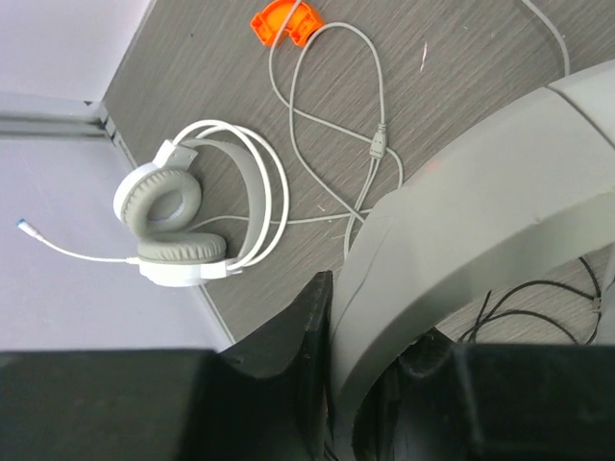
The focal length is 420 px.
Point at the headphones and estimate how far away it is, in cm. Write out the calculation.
Position in the image: (180, 259)
Endpoints: (135, 169), (200, 284)
Span in the image = sqrt((200 - 135)**2 + (284 - 169)**2) = 132 px
Actual span ~ 15.6 cm
Distance from the camera = focal length * actual span / span in the image = 420 * 15.6 / 132 = 49.6 cm
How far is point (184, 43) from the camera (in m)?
0.532
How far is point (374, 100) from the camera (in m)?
0.406
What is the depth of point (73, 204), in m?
0.617
